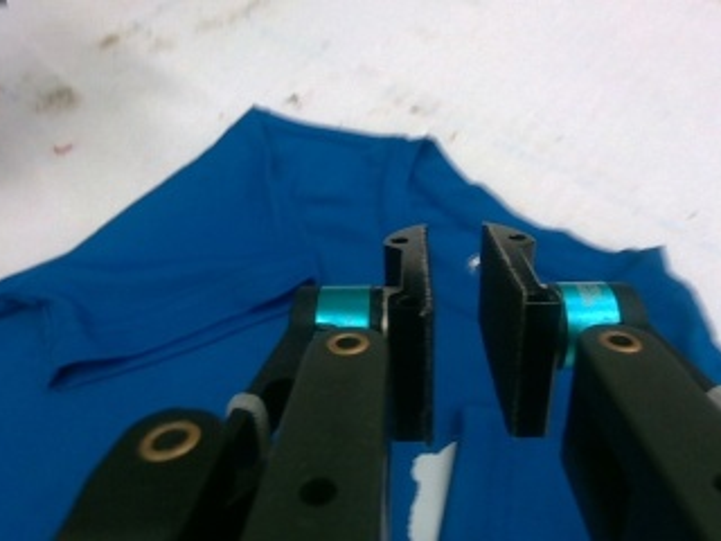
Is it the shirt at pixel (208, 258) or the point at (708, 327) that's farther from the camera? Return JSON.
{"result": "shirt at pixel (208, 258)"}

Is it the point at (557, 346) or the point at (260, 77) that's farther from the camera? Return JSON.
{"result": "point at (260, 77)"}

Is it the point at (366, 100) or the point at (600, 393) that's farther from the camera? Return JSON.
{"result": "point at (366, 100)"}

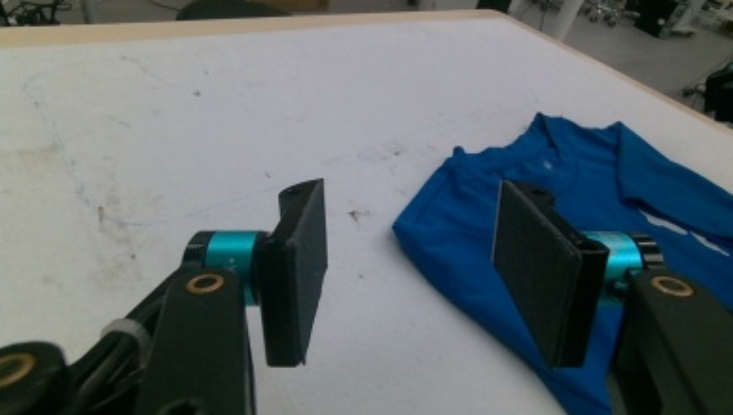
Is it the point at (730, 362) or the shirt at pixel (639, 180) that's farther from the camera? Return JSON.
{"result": "shirt at pixel (639, 180)"}

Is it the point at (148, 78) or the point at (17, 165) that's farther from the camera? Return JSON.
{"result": "point at (148, 78)"}

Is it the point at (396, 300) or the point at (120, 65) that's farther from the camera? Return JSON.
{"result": "point at (120, 65)"}

